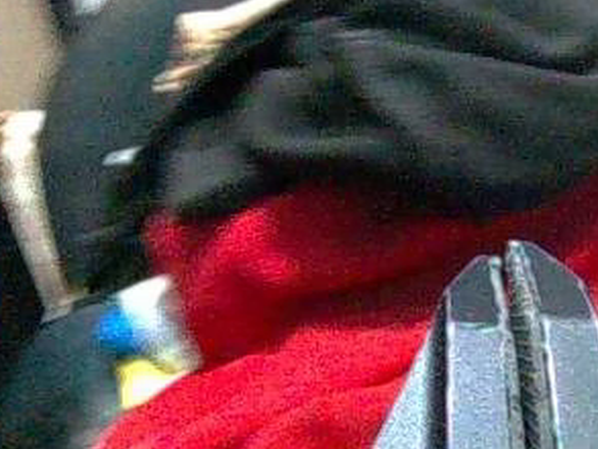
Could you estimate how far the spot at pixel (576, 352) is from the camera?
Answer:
82 mm
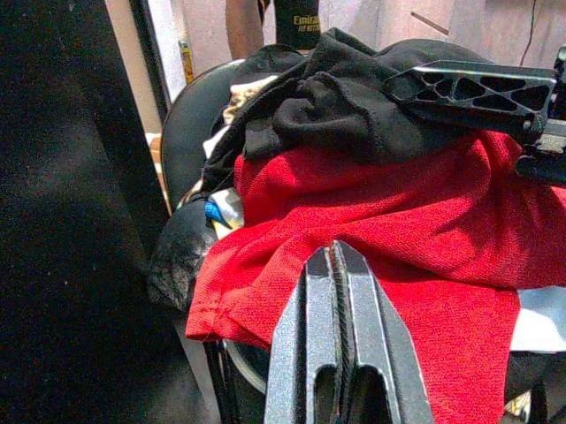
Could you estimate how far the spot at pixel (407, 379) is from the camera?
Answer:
67 mm
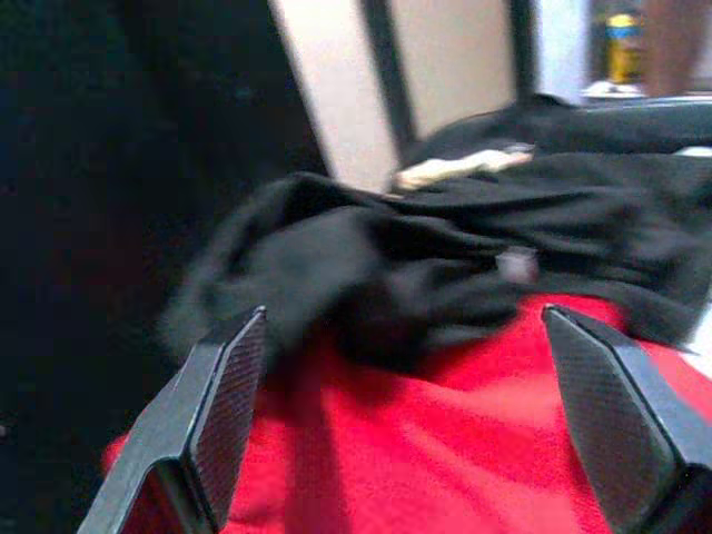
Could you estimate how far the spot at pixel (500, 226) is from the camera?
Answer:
212 mm
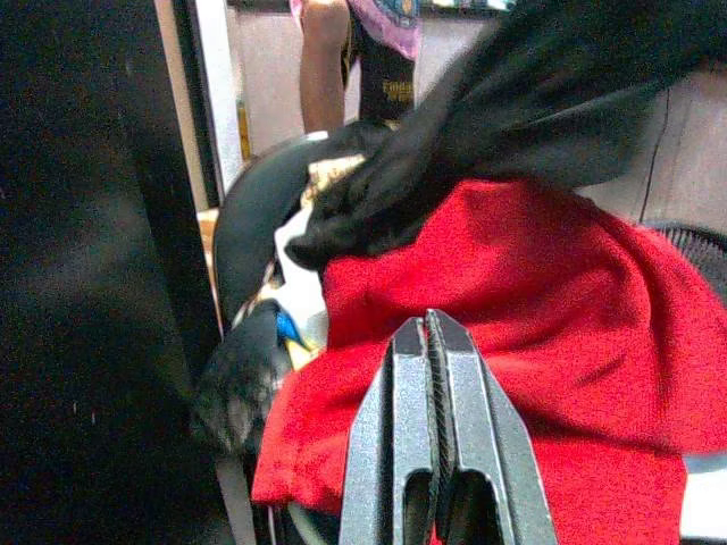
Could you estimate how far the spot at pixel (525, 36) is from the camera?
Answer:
185 mm
